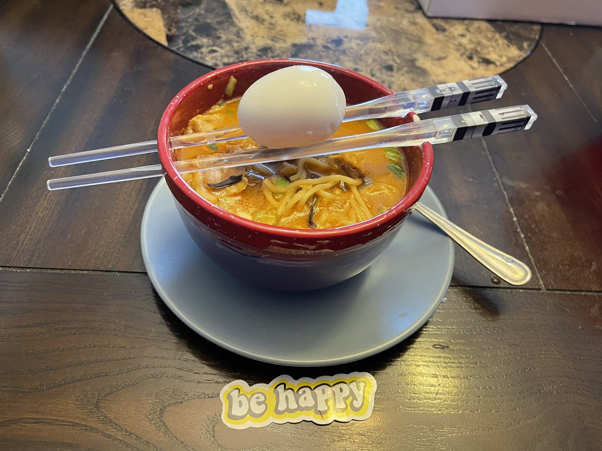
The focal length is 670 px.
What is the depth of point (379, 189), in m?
0.37
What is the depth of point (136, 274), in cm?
38.0
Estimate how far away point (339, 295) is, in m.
0.37
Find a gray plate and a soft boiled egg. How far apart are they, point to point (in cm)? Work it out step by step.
Gray plate: pixel (307, 312), depth ~ 35.6 cm
Soft boiled egg: pixel (292, 107), depth ~ 33.3 cm
Difference across the image ~ 10.5 cm
Depth difference = 35.6 - 33.3 = 2.3 cm
Straight-line distance = sqrt(difference across the image**2 + depth difference**2) = sqrt(10.5**2 + 2.3**2) = 10.7 cm
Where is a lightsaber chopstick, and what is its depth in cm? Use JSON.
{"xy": [336, 145], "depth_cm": 35.0}
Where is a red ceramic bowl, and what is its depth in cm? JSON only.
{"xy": [273, 241], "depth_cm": 30.8}
